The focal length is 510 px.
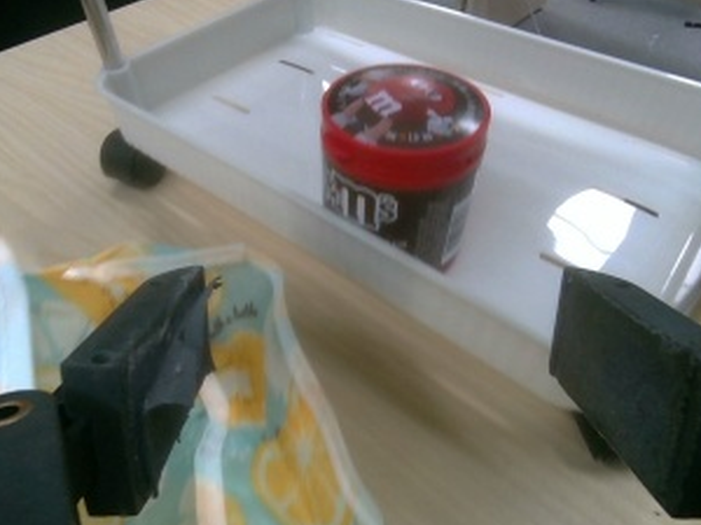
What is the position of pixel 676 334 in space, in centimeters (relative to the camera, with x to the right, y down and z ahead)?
(4.6, 1.0, 7.4)

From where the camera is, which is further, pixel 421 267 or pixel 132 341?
pixel 421 267

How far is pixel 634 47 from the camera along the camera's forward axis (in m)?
1.71

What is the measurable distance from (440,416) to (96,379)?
0.19 m

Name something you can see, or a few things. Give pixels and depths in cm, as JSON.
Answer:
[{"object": "can", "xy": [405, 157], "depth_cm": 18.2}]

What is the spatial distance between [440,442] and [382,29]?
0.29 meters

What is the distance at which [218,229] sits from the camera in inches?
12.20

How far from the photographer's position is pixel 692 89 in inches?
11.18

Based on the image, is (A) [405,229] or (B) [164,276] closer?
(B) [164,276]

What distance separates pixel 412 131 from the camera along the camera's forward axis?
0.19 metres

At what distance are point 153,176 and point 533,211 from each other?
0.24 metres

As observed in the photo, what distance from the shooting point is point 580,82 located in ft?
1.03

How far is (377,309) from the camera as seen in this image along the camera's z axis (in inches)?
10.62

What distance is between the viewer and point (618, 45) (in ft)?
5.65

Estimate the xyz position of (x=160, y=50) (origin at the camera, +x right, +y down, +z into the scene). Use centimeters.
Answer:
(-11.7, -13.1, 30.7)

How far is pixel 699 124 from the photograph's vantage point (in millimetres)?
288

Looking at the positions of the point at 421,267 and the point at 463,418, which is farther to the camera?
the point at 463,418

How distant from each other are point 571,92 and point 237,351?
263 mm
